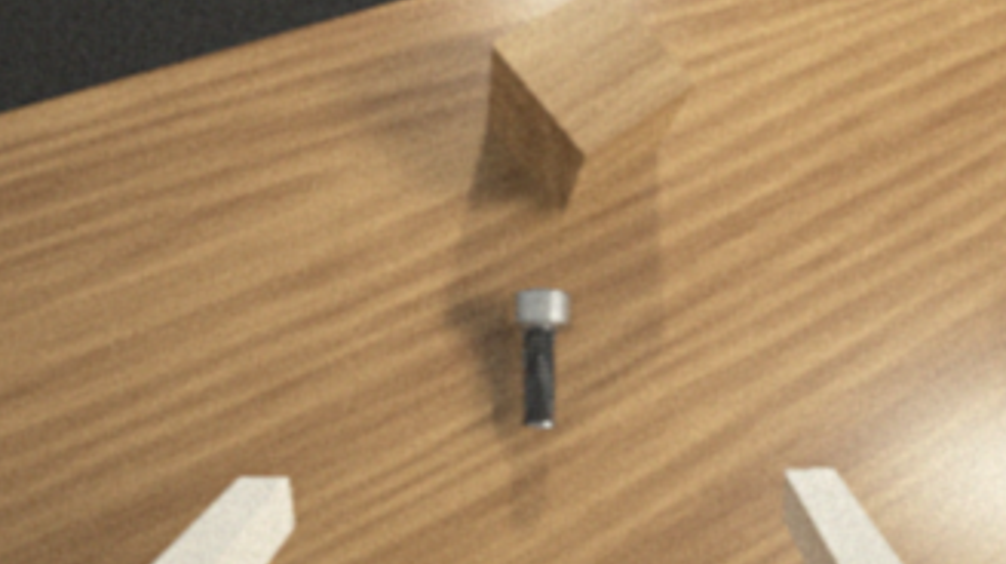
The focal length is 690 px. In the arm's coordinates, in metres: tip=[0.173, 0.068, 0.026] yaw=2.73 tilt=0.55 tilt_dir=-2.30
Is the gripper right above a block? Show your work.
Block: pixel (584, 93)
Where the gripper would land: (505, 495)
Gap right in the image ≈ 0.020 m
Gap up in the image ≈ 0.120 m
Image right, in the arm's axes = (cos(yaw), sin(yaw)) = (cos(2.73), sin(2.73)) = (-0.916, 0.400)
Image up, in the arm's axes = (-sin(yaw), cos(yaw)) = (-0.400, -0.916)
Move = gap right * image right + gap up * image up = 0.020 * (-0.916, 0.400) + 0.120 * (-0.400, -0.916) = (-0.066, -0.102) m
New position = tip + move = (0.173, 0.068) + (-0.066, -0.102) = (0.107, -0.034) m
Distance to move = sqrt((-0.066)^2 + (-0.102)^2) = 0.121 m
Lined up (within 0.02 m)? 0.121 >= 0.02, so no
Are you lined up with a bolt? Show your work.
Bolt: pixel (538, 357)
Where the gripper would land: (505, 495)
Gap right in the image ≈ 0.009 m
Gap up in the image ≈ 0.042 m
Image right, in the arm's axes = (cos(yaw), sin(yaw)) = (cos(2.73), sin(2.73)) = (-0.916, 0.400)
Image up, in the arm's axes = (-sin(yaw), cos(yaw)) = (-0.400, -0.916)
Move = gap right * image right + gap up * image up = 0.009 * (-0.916, 0.400) + 0.042 * (-0.400, -0.916) = (-0.025, -0.035) m
New position = tip + move = (0.173, 0.068) + (-0.025, -0.035) = (0.148, 0.033) m
Distance to move = sqrt((-0.025)^2 + (-0.035)^2) = 0.043 m
Lined up (within 0.02 m)? 0.043 >= 0.02, so no
